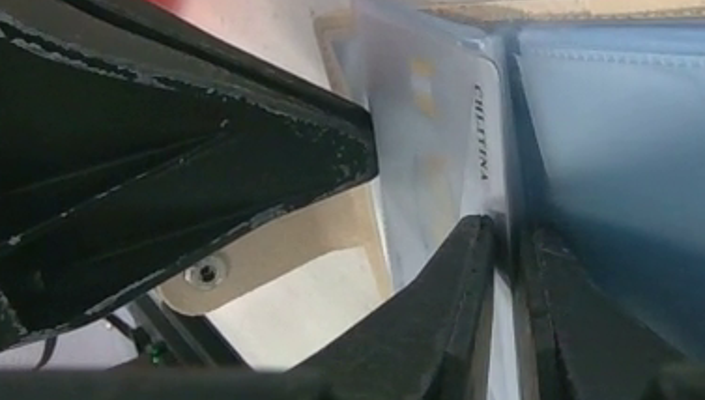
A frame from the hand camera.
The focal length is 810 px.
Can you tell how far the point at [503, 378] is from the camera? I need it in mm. approximately 163 millimeters
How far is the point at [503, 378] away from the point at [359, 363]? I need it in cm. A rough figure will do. approximately 9 centimeters
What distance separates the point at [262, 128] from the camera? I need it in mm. approximately 174 millimeters
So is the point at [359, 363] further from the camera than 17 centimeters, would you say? no
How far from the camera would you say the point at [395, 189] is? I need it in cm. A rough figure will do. approximately 18 centimeters
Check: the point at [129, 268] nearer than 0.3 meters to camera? yes
